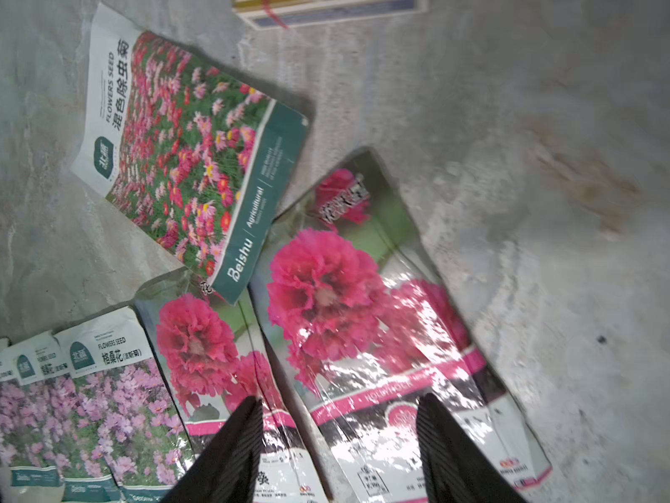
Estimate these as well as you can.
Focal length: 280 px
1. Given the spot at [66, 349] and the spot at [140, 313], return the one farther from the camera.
The spot at [66, 349]
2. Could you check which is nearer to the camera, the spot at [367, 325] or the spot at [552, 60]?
The spot at [552, 60]
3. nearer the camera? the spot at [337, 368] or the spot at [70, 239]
The spot at [337, 368]
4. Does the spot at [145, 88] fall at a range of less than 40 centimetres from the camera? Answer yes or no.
Yes
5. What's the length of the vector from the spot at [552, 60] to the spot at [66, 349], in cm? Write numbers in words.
Forty centimetres
